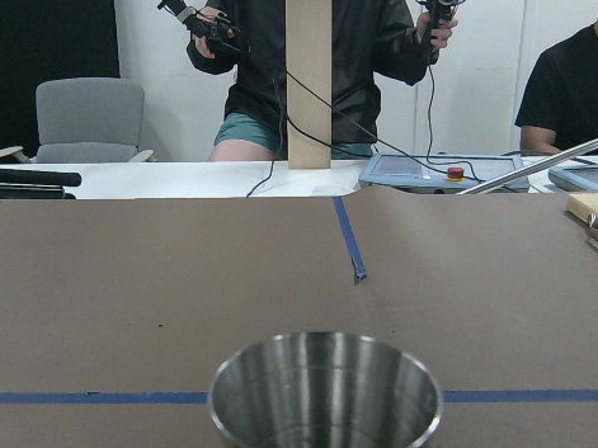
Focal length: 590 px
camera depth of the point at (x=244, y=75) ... 1632 mm.
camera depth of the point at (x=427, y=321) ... 403 mm.
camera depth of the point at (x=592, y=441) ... 286 mm.
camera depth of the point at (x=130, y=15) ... 2370 mm.
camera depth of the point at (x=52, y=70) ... 2270 mm.
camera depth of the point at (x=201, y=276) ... 478 mm.
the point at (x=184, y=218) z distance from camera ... 623 mm.
